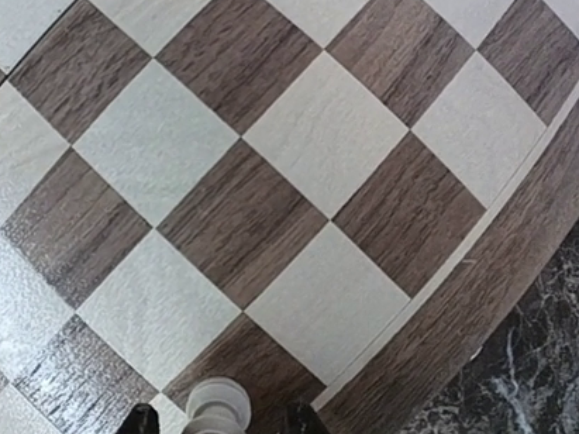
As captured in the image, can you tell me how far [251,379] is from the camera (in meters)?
0.12

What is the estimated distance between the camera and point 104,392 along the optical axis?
115 millimetres

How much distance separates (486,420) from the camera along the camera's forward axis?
0.16 m

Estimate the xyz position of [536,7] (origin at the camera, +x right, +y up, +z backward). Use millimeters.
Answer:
(75, 59, -121)

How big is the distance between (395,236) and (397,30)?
53 millimetres

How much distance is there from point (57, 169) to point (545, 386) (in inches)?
7.24

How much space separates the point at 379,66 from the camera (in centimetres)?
11.8

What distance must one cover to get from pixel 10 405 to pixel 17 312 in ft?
0.09

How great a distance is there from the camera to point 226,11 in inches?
4.48

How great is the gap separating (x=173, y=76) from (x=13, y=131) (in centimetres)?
4.5

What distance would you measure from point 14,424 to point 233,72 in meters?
0.12

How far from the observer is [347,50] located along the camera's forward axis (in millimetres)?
117

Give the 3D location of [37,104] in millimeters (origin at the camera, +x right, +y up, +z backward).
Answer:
(-65, 29, -110)

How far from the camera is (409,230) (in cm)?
12.0

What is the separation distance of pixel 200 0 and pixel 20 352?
0.346 ft

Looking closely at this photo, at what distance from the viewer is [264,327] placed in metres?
0.12

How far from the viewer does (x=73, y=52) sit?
0.11m

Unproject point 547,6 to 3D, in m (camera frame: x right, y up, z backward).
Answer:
(0.079, 0.060, -0.122)
